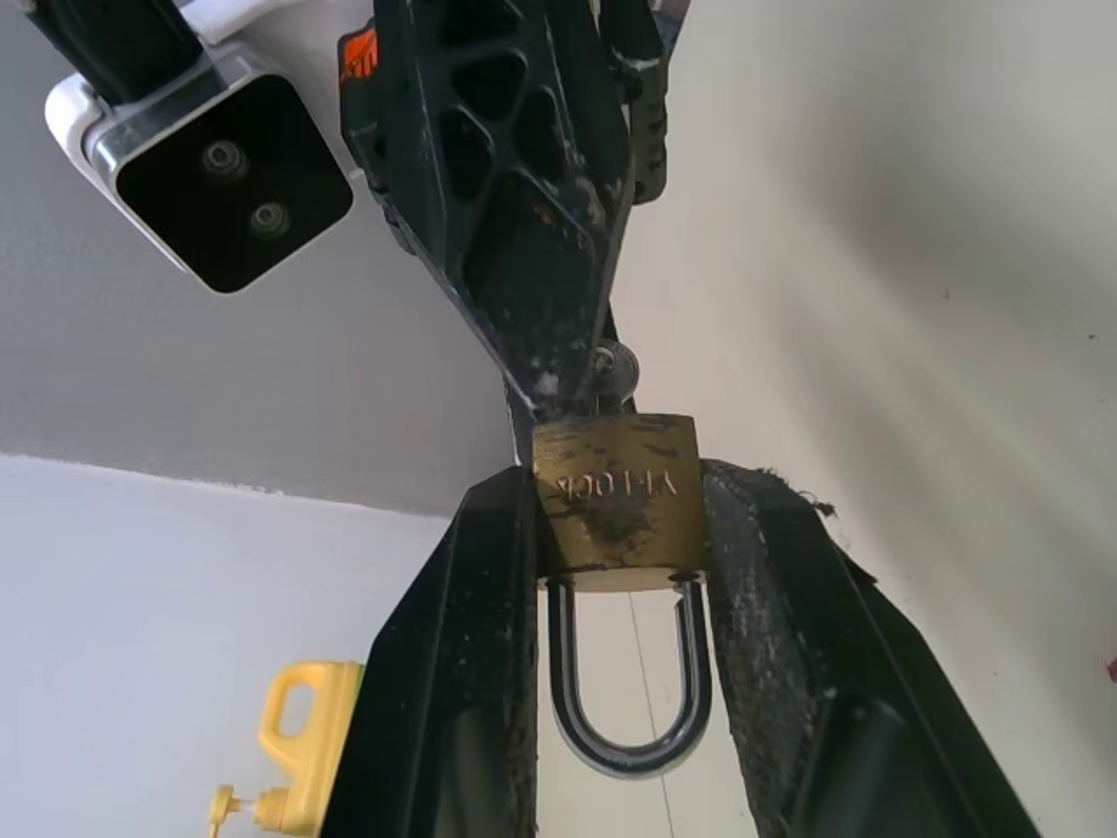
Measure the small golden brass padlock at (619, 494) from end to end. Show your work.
Physical size ≈ 2.4 cm
Edge pixels: (615, 416), (624, 589)
Size in pixels = √((624 - 615)² + (589 - 416)²) = 173 px
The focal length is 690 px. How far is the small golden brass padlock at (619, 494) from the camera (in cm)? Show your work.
Distance = focal length × physical size / size in pixels = 690 × 2.4 / 173 = 9.6 cm
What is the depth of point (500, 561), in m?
0.073
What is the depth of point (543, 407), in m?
0.095
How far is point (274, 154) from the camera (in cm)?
13.5
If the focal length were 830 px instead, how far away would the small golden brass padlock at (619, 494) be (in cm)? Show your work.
Distance = focal length × physical size / size in pixels = 830 × 2.4 / 173 = 11.5 cm
